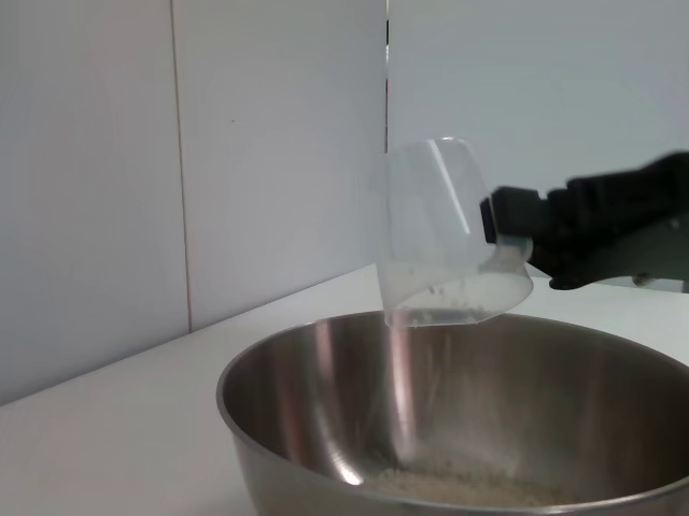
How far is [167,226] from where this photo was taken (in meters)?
0.615

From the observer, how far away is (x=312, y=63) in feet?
2.533

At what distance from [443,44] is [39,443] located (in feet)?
2.250

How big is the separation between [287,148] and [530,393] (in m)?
0.456

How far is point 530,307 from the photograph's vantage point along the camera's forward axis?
0.720 metres

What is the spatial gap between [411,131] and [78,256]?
527mm

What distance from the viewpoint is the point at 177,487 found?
38.0 cm

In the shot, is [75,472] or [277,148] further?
[277,148]

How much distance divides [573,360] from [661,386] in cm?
5.5

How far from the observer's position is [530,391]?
15.06 inches

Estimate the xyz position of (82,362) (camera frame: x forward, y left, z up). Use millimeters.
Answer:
(558, 215, -86)

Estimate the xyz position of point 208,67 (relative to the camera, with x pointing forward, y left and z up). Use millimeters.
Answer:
(632, 123, 186)

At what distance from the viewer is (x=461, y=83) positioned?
869 mm

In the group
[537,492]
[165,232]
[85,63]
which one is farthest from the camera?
[165,232]

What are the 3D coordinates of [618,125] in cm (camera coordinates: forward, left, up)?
(77.8, -33.0, 16.0)

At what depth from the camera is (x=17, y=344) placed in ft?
1.666

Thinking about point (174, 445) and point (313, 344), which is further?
point (174, 445)

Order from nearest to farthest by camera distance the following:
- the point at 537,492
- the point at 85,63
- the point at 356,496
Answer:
the point at 356,496
the point at 537,492
the point at 85,63

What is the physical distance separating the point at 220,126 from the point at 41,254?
0.223m

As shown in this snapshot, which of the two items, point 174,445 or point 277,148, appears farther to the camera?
point 277,148

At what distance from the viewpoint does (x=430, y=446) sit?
0.395 m

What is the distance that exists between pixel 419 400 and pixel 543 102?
54.3cm

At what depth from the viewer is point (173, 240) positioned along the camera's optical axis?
62.3cm
